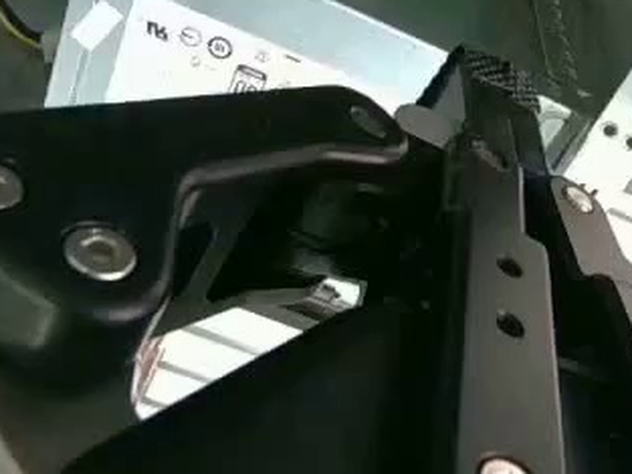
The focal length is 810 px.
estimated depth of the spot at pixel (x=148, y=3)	21.3 centimetres.
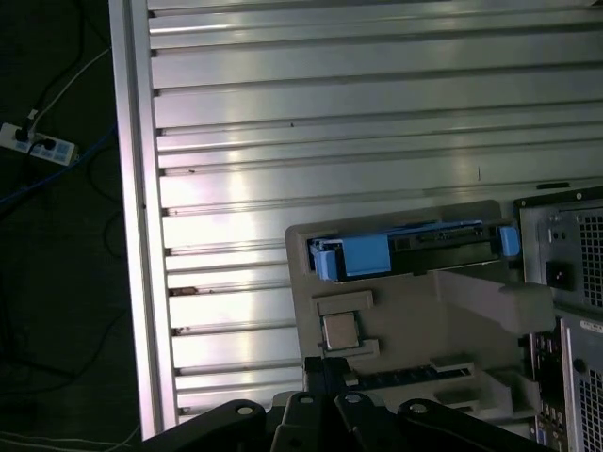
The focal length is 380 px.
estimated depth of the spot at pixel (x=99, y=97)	119.1 centimetres.
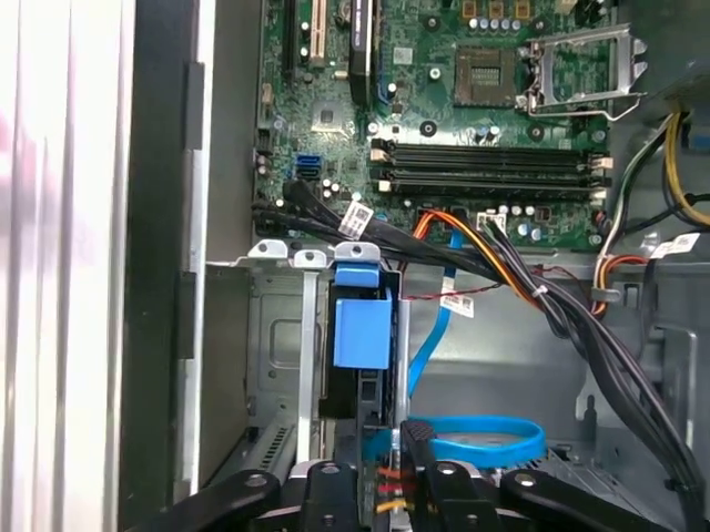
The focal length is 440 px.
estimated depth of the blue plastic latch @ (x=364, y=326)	16.8 centimetres.
